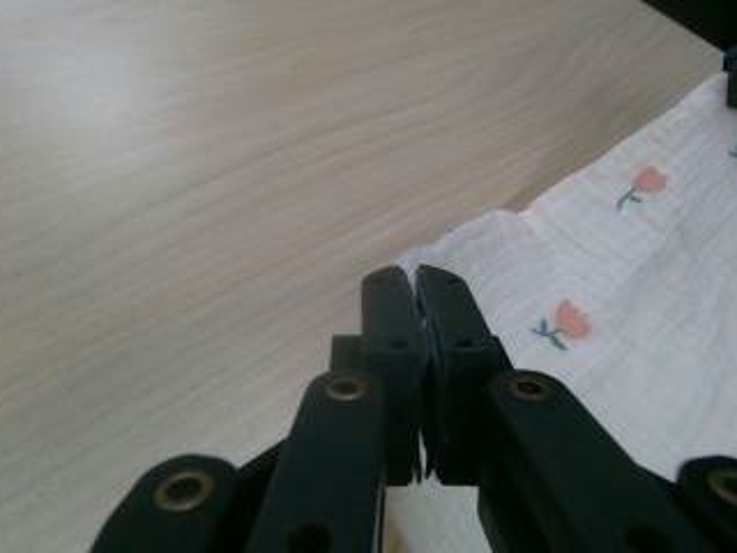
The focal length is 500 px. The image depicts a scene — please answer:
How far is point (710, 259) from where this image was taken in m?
0.24

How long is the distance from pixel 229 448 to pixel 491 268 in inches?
4.75

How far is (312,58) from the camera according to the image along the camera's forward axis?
0.28m

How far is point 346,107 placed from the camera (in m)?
0.26

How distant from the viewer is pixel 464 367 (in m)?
0.08

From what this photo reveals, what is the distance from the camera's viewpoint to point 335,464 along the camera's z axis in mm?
57

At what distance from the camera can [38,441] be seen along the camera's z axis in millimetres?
135

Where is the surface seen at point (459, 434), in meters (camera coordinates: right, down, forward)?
(0.014, 0.025, 0.078)

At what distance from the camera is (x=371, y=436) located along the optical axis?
6.2 centimetres

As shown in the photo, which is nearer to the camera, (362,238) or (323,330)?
(323,330)

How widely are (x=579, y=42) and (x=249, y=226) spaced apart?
0.32m

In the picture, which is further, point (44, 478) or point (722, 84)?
point (722, 84)

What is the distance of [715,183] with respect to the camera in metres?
0.25

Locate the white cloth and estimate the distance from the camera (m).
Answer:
(669, 300), 0.226 m

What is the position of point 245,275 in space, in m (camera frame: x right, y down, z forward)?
(-0.045, 0.000, 0.183)

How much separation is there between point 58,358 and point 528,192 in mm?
216

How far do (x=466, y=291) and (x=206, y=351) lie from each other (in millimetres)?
100
